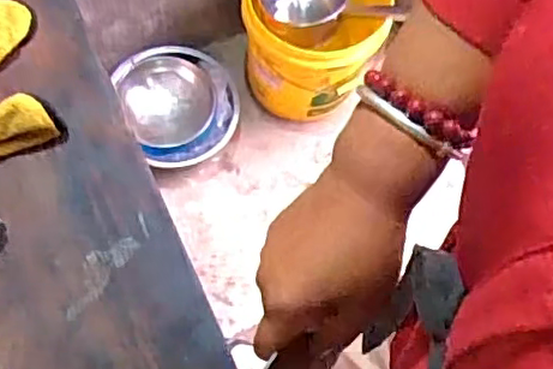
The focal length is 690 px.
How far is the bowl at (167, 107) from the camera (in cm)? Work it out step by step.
Endpoints: (156, 46), (200, 163)
Actual size ≈ 24.7 cm
Size in pixels = √((200 − 156)² + (163 − 46)²) = 125 px
Depth = focal length × actual size / size in pixels = 690 × 24.7 / 125 = 136.3 cm
